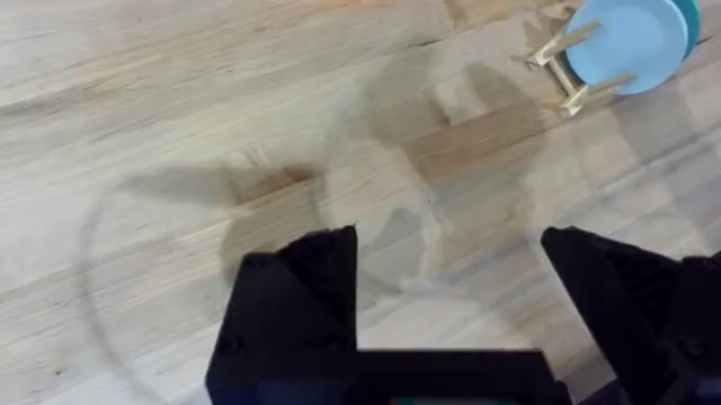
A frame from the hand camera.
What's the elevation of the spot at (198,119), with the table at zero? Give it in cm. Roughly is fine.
0 centimetres
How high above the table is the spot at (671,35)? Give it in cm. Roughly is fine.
11 centimetres
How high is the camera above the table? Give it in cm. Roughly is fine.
39 centimetres
